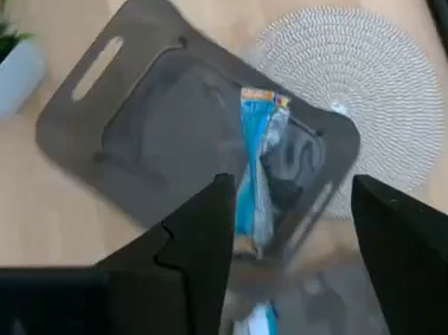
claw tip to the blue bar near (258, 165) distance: 19.3 cm
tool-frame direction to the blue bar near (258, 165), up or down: down
